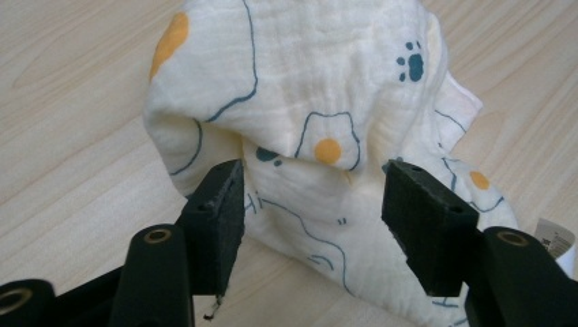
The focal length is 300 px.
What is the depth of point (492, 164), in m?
0.166
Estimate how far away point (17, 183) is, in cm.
14.8
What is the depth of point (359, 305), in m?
0.146
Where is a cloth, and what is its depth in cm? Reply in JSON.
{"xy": [307, 87], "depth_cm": 10.8}
